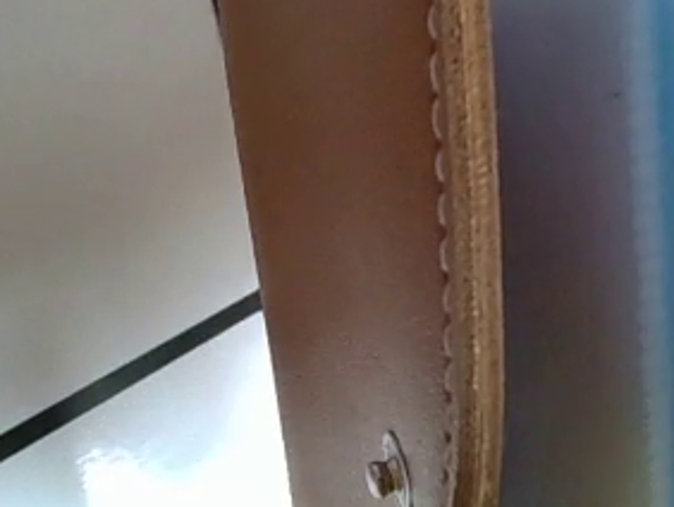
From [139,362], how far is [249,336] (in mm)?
25

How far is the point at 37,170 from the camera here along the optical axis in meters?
0.15

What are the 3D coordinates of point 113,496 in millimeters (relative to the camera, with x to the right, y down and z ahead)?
(-37, 40, 162)

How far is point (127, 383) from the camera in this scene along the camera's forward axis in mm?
164

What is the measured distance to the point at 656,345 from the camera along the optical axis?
9.8 centimetres

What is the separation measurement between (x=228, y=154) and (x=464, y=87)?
11.6 centimetres

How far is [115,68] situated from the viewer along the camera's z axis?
0.528 ft

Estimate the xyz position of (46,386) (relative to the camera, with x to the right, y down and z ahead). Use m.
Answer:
(-0.045, 0.021, 0.153)

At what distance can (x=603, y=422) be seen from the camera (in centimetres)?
10.2

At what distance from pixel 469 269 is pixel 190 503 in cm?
11.9

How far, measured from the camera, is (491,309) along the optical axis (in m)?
0.07

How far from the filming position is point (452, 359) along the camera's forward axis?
0.07 metres

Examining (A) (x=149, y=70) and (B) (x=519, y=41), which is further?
(A) (x=149, y=70)

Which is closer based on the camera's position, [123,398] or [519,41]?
[519,41]

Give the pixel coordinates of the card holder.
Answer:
(352, 230)

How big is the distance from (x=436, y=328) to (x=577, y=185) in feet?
0.09

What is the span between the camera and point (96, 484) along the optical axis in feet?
0.53
